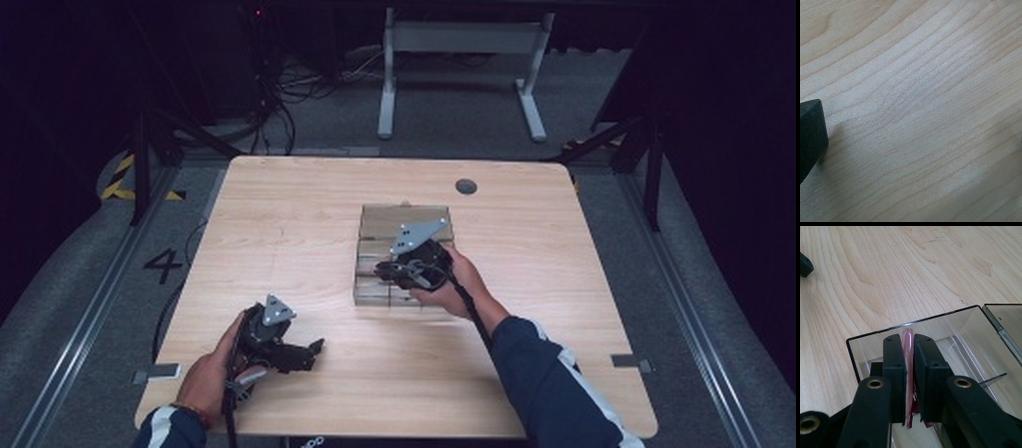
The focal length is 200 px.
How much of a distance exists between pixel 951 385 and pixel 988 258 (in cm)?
28.9

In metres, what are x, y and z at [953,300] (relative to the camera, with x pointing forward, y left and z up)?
(0.251, -0.050, 0.045)

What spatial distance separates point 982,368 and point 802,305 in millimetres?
203

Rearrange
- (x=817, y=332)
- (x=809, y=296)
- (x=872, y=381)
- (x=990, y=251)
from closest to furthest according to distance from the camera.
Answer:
(x=872, y=381), (x=817, y=332), (x=809, y=296), (x=990, y=251)

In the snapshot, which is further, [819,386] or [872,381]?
[819,386]

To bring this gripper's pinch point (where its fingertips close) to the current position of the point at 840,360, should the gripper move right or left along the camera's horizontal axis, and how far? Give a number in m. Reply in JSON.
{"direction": "left", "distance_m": 0.065}

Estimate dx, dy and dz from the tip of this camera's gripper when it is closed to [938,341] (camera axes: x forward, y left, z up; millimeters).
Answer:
(103, -31, 1)

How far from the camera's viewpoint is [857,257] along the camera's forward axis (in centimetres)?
26.8

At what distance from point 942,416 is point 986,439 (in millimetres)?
30

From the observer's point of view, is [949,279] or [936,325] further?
[949,279]

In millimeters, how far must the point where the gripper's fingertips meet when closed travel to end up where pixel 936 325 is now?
78

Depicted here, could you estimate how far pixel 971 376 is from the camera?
0.661ft

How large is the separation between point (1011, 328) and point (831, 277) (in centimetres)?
22.1

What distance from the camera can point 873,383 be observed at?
0.07 meters

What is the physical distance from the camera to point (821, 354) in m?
0.19

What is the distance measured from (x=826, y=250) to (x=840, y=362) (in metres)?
0.17

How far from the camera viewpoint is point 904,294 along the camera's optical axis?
245mm

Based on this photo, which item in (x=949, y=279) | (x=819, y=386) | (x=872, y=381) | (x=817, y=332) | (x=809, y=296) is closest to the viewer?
(x=872, y=381)

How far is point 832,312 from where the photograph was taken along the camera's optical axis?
0.705ft

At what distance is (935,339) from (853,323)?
8.8cm

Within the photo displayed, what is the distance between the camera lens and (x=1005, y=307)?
21.6cm

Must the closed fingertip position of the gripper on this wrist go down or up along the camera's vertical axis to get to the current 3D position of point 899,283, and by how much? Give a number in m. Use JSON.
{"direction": "up", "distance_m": 0.074}

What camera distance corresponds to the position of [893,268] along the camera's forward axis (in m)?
0.27

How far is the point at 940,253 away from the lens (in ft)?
0.98

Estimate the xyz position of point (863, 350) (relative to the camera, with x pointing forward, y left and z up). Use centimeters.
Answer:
(16.8, 4.1, -1.1)

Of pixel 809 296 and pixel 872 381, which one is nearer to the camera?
pixel 872 381

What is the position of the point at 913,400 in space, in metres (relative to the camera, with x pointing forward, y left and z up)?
(0.087, -0.001, -0.027)
